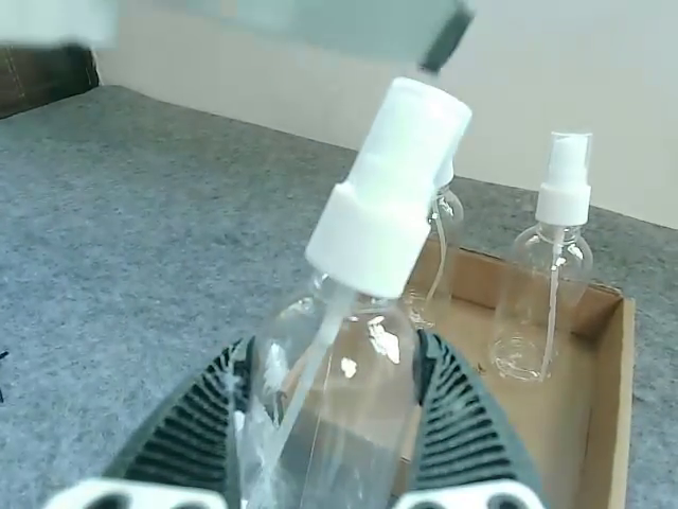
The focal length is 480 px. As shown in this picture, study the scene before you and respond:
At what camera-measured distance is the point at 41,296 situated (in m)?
0.343

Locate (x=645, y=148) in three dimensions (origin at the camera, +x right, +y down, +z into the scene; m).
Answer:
(0.242, -0.087, 0.393)

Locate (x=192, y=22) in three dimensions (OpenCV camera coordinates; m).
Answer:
(-0.185, -0.270, 0.558)

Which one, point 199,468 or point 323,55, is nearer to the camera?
point 199,468

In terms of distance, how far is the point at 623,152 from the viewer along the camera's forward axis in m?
0.402

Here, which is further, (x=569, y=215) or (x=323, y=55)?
(x=323, y=55)

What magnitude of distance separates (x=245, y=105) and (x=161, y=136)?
105 mm

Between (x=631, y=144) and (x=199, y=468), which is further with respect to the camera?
(x=631, y=144)

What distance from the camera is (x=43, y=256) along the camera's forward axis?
380mm

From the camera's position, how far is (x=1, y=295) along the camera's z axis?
343 mm

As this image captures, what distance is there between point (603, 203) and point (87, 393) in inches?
16.90

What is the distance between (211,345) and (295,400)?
22.3cm

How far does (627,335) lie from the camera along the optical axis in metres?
0.258

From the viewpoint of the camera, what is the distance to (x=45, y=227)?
0.412m

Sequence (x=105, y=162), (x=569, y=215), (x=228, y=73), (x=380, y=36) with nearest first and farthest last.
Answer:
(x=380, y=36) → (x=569, y=215) → (x=105, y=162) → (x=228, y=73)

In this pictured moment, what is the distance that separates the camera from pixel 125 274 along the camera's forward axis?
36.2 cm

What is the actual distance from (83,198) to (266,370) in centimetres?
42.3

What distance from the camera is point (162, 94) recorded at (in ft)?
2.121

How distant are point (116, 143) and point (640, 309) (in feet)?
1.764

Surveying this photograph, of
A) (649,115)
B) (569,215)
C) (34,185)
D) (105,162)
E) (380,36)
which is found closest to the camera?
(380,36)

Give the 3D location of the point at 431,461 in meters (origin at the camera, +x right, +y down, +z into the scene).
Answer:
(0.014, 0.035, 0.081)

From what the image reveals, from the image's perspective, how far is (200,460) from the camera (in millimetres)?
79

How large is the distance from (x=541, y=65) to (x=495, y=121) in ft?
0.200
